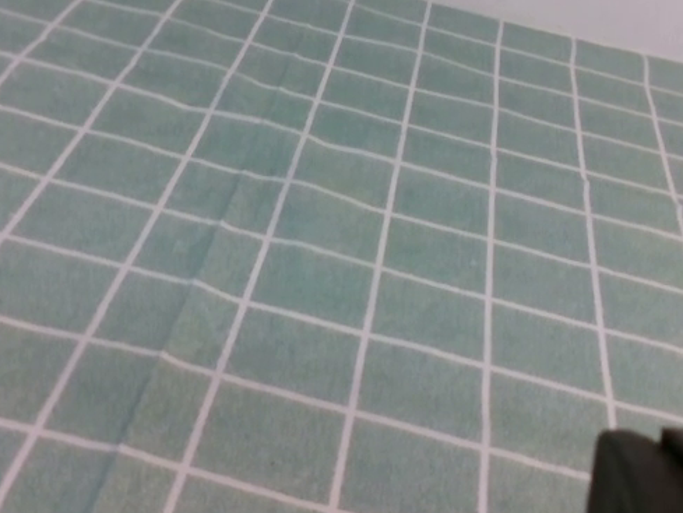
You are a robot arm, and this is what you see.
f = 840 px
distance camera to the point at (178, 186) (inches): 13.2
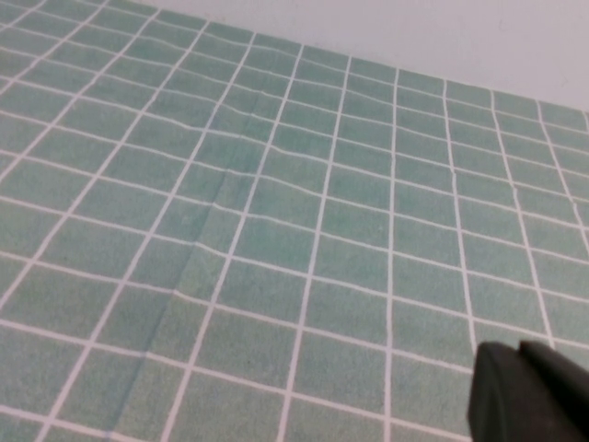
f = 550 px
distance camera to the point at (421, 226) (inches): 13.7
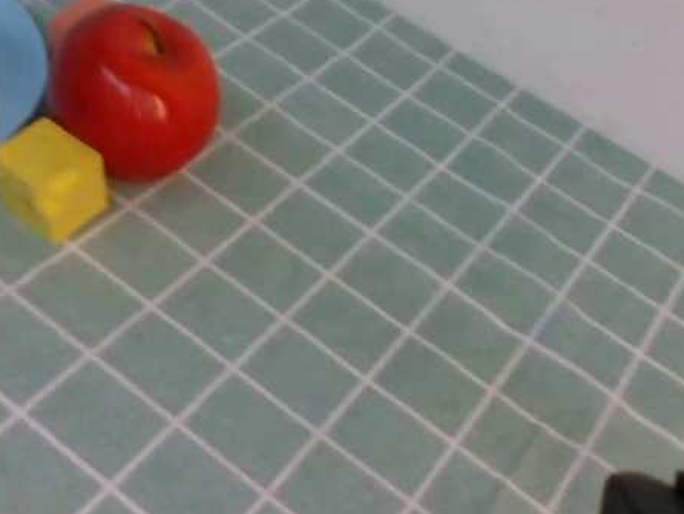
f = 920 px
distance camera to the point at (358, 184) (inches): 18.3
